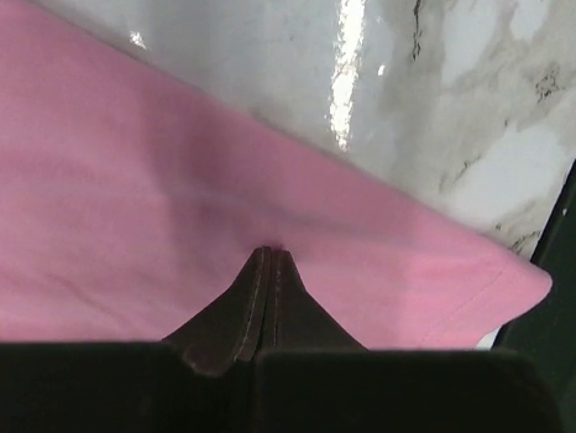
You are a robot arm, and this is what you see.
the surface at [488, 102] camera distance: 137 mm
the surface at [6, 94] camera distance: 118 mm
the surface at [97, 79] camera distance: 119 mm
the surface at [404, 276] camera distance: 165 mm
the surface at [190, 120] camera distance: 128 mm
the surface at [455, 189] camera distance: 153 mm
